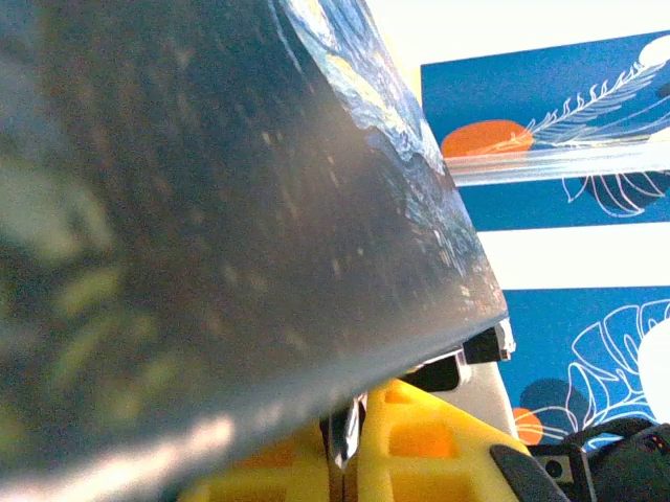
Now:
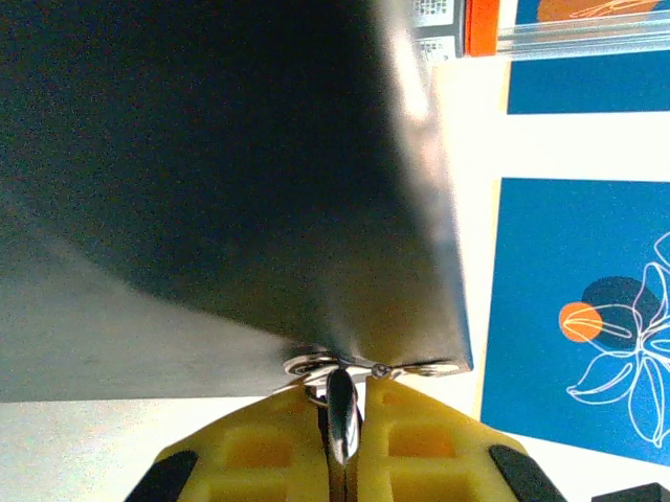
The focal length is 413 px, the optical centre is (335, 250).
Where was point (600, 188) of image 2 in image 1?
[517, 297]
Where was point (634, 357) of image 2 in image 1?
hidden
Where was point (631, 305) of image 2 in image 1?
[564, 406]
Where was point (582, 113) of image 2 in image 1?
[491, 231]
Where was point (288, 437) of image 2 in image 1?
on the gripper
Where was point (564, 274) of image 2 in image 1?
hidden
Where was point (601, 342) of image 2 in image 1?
hidden
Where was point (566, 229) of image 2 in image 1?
hidden
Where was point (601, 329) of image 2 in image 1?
[543, 433]
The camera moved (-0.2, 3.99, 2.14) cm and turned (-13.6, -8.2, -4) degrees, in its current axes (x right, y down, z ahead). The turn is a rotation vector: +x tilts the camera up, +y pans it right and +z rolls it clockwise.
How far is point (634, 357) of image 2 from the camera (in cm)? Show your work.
Same point in image 1: hidden, so can't triangulate
Depth ≈ 60.8 cm
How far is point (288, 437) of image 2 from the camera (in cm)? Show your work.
Same point in image 1: it moves with the camera, so can't triangulate
Depth ≈ 7.0 cm
